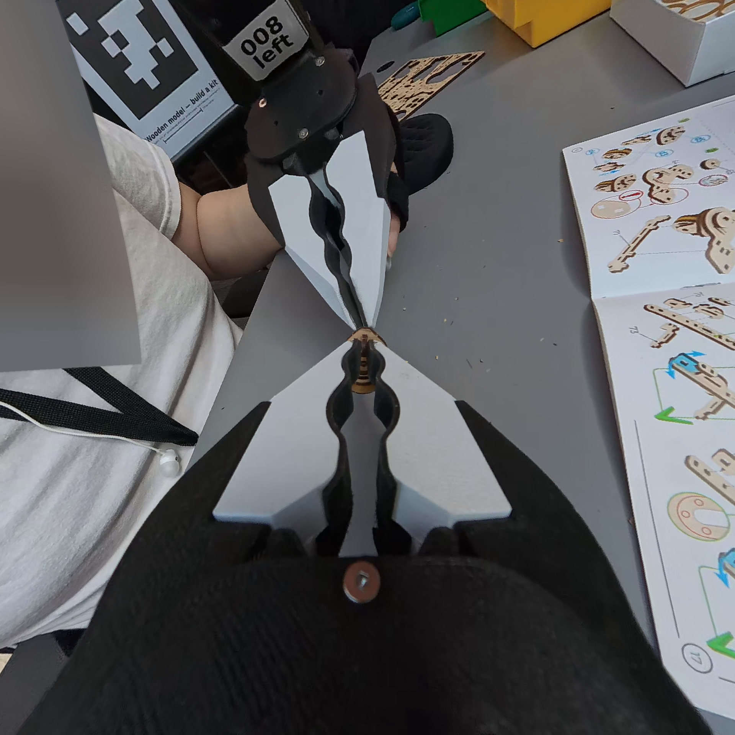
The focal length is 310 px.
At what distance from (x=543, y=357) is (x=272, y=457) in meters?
0.144

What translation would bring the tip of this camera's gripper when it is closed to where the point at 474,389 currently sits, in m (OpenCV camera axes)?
(0.059, 0.025, 0.013)

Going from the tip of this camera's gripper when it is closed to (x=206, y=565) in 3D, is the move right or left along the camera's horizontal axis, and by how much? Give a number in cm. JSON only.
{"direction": "left", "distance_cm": 2.8}

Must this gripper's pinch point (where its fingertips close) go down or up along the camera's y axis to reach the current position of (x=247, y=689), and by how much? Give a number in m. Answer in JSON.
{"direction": "down", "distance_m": 0.055}

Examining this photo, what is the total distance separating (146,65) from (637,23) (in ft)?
2.440

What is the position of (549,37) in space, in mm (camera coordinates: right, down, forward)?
(197, -357, 334)

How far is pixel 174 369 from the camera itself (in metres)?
0.252

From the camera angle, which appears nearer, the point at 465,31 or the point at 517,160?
the point at 517,160

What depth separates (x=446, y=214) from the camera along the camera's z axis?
0.255 m

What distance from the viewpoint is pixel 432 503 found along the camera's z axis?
0.217 ft

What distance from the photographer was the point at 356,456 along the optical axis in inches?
6.87

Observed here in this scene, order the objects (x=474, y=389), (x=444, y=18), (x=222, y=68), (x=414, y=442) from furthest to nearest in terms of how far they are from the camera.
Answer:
1. (x=222, y=68)
2. (x=444, y=18)
3. (x=474, y=389)
4. (x=414, y=442)

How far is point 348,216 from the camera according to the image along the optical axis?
16.1 centimetres

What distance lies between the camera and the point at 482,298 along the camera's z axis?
0.641ft

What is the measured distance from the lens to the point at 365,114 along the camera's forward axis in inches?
6.41

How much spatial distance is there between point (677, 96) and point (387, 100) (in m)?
0.358

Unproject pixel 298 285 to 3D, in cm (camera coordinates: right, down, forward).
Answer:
(-6.6, -7.9, 29.5)

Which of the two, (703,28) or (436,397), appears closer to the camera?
(436,397)

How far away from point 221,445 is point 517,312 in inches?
6.61

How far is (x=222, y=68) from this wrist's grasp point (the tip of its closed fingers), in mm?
797

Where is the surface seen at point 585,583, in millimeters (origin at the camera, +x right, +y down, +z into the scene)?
(38, 37, 54)

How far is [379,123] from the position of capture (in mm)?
159

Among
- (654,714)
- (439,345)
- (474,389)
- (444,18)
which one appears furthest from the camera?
(444,18)

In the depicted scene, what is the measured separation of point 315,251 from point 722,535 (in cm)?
19.7

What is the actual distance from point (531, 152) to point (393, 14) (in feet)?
2.777

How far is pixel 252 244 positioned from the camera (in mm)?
346
